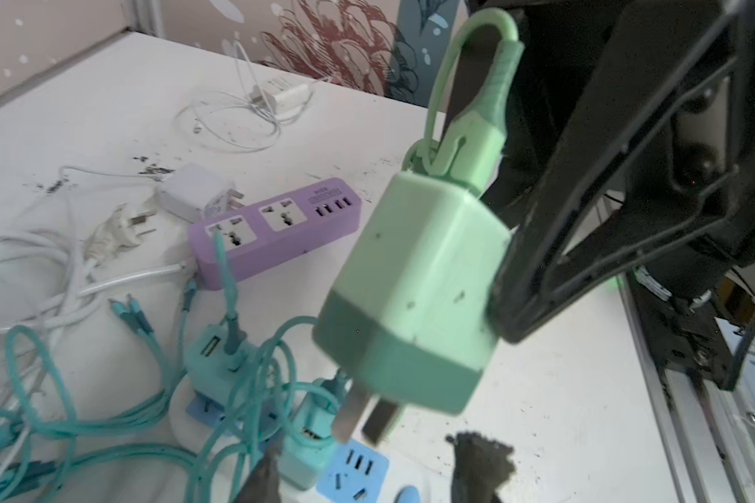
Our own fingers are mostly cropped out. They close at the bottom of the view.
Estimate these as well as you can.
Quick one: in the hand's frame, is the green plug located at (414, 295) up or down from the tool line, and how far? up by 39 mm
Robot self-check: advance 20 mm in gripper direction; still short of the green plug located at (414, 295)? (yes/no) no
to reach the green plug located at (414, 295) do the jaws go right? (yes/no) yes
